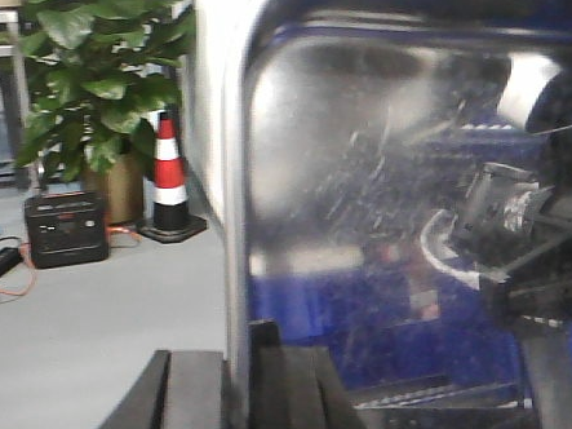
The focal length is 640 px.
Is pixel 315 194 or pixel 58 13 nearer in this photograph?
pixel 315 194

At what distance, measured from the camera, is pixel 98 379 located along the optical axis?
178.4 centimetres

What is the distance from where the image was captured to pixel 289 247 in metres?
0.22

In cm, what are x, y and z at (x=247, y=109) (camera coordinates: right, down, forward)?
(-1.1, -3.1, 18.7)

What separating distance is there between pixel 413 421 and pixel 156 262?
2.20m

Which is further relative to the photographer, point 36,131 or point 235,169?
point 36,131

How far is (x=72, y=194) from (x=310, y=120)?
94.10 inches

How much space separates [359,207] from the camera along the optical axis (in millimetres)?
220

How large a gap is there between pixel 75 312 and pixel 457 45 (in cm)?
205.0

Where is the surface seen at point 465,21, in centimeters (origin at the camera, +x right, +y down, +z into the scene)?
(6.0, -6.5, 22.0)

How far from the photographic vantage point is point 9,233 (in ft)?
8.69

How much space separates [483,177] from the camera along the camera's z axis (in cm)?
25.9

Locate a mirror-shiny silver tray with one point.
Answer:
(388, 181)

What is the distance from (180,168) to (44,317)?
0.82m

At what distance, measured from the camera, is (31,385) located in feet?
5.74

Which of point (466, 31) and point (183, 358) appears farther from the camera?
point (466, 31)

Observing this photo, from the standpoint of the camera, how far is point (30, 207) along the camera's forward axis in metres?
2.33

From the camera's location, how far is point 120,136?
2.48 metres
